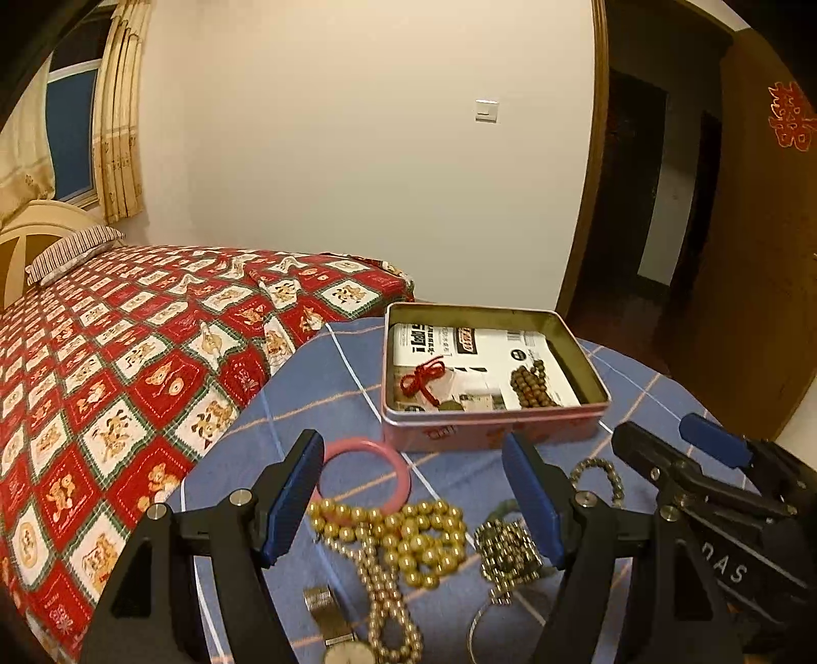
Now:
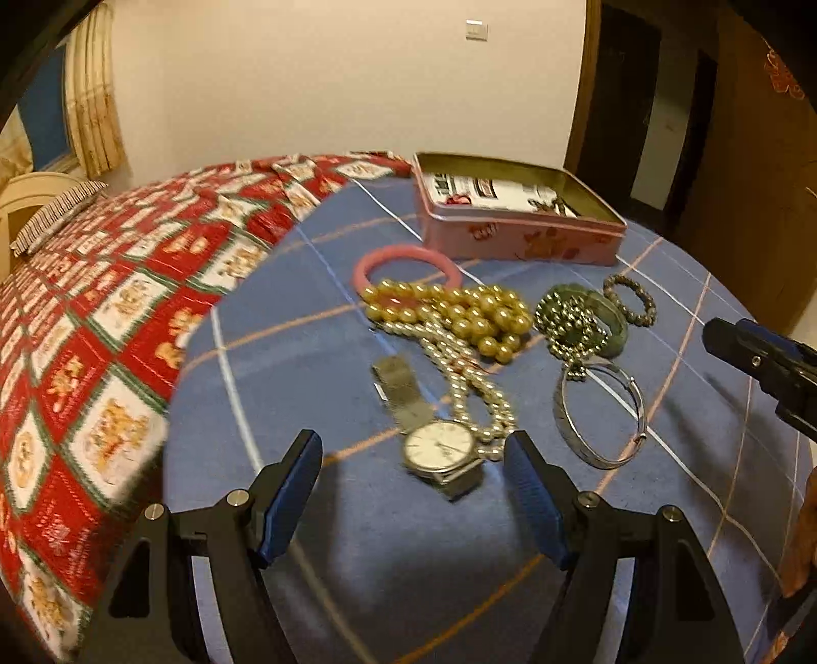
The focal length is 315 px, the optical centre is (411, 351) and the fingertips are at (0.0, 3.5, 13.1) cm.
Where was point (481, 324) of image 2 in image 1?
[407, 562]
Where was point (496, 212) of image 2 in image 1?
[453, 413]
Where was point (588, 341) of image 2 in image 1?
[518, 573]
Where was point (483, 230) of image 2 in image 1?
[439, 431]
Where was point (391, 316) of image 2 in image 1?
[331, 533]
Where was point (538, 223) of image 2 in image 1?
[501, 420]
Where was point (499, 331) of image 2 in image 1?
[427, 565]
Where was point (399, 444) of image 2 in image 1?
[322, 651]
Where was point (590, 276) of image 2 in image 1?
[562, 458]
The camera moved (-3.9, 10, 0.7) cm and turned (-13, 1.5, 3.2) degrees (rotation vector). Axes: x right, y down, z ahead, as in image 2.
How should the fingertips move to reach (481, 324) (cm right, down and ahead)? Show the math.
In image 1: (407, 562)
Lens distortion: too large to triangulate
Estimated depth: about 17.0 cm
Right of the camera = (x - centre x) * depth / focal length = (481 - 411) * 17.0 / 315 = 3.8 cm
Down from the camera = (y - centre y) * depth / focal length = (324 - 351) * 17.0 / 315 = -1.5 cm
Offset = (right, down, depth) - fingertips = (3.8, -1.5, 17.0) - (0.0, 3.5, 13.1) = (3.8, -5.0, 3.9) cm
Would the fingertips close on that exact spot? no
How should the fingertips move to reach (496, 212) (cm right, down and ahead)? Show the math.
In image 1: (453, 413)
Lens distortion: too large to triangulate
Estimated depth: about 21.8 cm
Right of the camera: about 6.5 cm
Down from the camera: about -10.7 cm
Offset = (right, down, depth) - fingertips = (6.5, -10.7, 21.8) - (0.0, 3.5, 13.1) = (6.5, -14.2, 8.7) cm
Would the fingertips close on that exact spot? no
